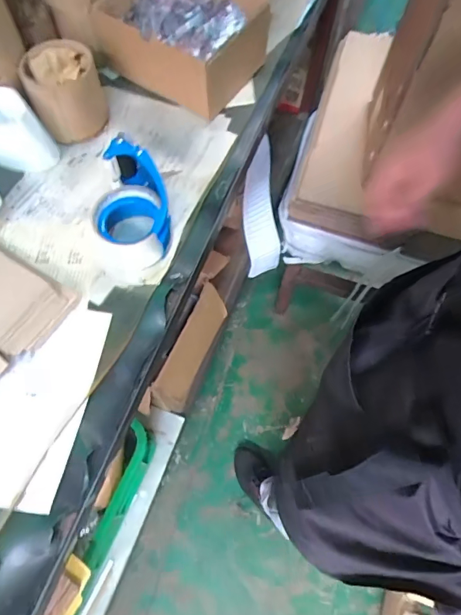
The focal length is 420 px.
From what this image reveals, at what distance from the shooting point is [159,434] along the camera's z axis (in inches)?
32.98

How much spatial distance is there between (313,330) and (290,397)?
0.232 metres

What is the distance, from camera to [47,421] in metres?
0.437

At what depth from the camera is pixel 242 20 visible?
610 millimetres

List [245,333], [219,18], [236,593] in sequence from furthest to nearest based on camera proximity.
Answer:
[245,333], [236,593], [219,18]

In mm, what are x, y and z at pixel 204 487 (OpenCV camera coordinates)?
(-71, 494, 1141)

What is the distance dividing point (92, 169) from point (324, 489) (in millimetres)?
490

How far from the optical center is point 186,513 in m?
1.101

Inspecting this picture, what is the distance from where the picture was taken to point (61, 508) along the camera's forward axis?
382 millimetres

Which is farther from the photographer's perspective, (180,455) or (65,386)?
(180,455)

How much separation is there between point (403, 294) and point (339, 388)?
4.43 inches

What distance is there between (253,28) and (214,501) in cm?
106.9

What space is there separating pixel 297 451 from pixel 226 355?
29.75 inches

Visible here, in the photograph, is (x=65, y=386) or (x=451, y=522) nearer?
(x=451, y=522)

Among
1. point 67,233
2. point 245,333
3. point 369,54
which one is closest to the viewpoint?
point 67,233

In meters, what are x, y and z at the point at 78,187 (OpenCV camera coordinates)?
(-0.200, -0.157, 0.552)

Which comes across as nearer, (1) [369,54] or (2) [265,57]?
(2) [265,57]

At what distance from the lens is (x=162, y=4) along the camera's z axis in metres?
0.578

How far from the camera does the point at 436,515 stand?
306 mm

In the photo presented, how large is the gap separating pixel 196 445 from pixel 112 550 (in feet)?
1.371

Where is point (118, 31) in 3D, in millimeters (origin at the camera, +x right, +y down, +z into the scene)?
(-151, -368, 572)

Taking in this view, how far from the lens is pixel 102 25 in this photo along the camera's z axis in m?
0.574

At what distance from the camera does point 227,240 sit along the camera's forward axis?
100.1 centimetres
